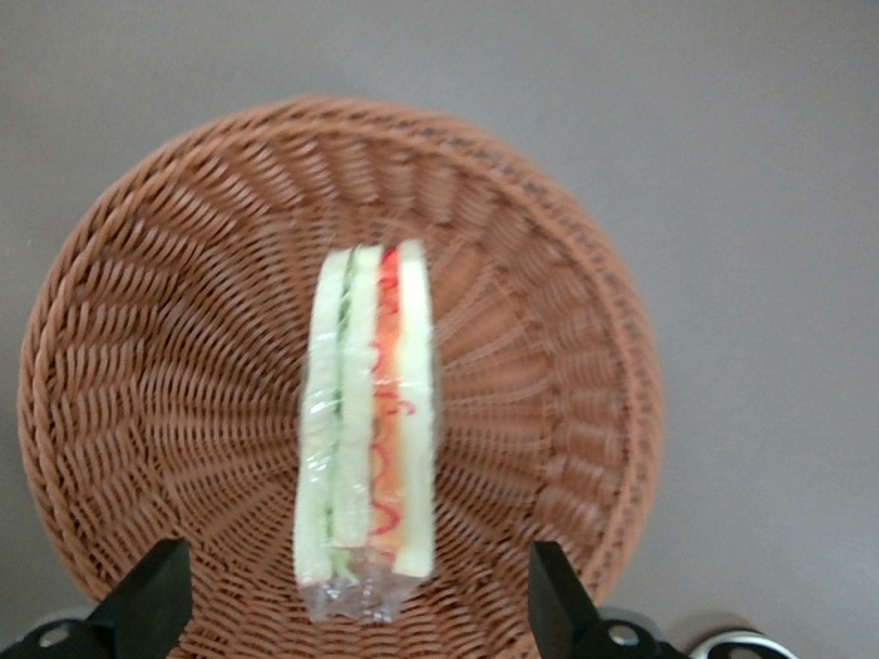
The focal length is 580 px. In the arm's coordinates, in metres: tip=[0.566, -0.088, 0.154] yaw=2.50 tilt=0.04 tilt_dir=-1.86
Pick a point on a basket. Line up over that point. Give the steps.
Basket: pixel (152, 372)
Where the gripper would land: (371, 507)
Error right in the picture ≈ -0.123 m
Error up in the picture ≈ 0.031 m
Picture right, in the arm's axes = (cos(yaw), sin(yaw)) = (cos(2.50), sin(2.50)) = (-0.801, 0.598)
Picture up, in the arm's axes = (-sin(yaw), cos(yaw)) = (-0.598, -0.801)
Move = error right · picture right + error up · picture up = -0.123 · (-0.801, 0.598) + 0.031 · (-0.598, -0.801) = (0.080, -0.098) m
Target = tip + move = (0.566, -0.088) + (0.080, -0.098) = (0.646, -0.186) m
Length of the move = √(0.080² + (-0.098)²) = 0.127 m
Lined up before moving (within 0.02 m)? 0.127 ≥ 0.02, so no
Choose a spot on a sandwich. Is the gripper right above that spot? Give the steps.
Sandwich: pixel (371, 417)
Where the gripper would land: (371, 507)
Error right in the picture ≈ -0.001 m
Error up in the picture ≈ 0.027 m
Picture right, in the arm's axes = (cos(yaw), sin(yaw)) = (cos(2.50), sin(2.50)) = (-0.801, 0.598)
Picture up, in the arm's axes = (-sin(yaw), cos(yaw)) = (-0.598, -0.801)
Move = error right · picture right + error up · picture up = -0.001 · (-0.801, 0.598) + 0.027 · (-0.598, -0.801) = (-0.015, -0.022) m
Target = tip + move = (0.566, -0.088) + (-0.015, -0.022) = (0.551, -0.110) m
Length of the move = √((-0.015)² + (-0.022)²) = 0.027 m
Lined up (within 0.02 m)? 0.027 ≥ 0.02, so no
